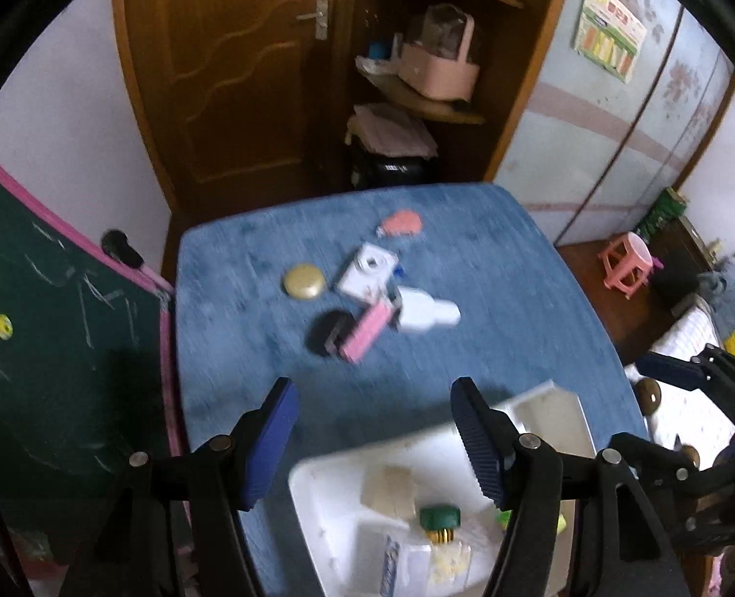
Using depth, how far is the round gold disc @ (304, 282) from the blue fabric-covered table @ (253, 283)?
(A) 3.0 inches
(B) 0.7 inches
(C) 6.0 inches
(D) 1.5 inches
A
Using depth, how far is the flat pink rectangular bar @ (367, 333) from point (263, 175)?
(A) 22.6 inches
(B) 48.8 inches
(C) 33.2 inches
B
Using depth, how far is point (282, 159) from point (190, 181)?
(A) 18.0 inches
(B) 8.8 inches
A
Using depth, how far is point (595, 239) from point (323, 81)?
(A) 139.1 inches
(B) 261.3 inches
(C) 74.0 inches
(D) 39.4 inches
C
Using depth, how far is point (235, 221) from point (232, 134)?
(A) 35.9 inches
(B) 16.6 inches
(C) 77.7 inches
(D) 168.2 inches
A
